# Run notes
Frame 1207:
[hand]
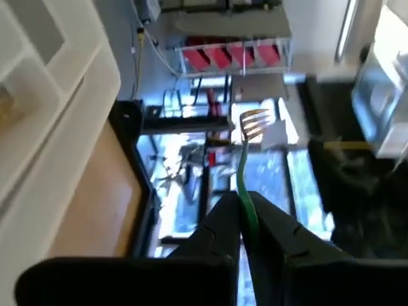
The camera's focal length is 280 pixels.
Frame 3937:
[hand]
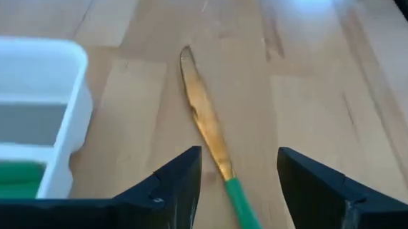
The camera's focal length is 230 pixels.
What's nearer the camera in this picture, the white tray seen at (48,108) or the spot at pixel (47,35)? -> white tray seen at (48,108)
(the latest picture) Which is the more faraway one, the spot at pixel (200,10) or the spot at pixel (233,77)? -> spot at pixel (200,10)
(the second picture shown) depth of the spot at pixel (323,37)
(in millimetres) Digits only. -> 249
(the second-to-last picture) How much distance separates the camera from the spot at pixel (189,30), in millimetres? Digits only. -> 4679
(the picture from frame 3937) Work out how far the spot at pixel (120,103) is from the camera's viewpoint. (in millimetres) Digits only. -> 188
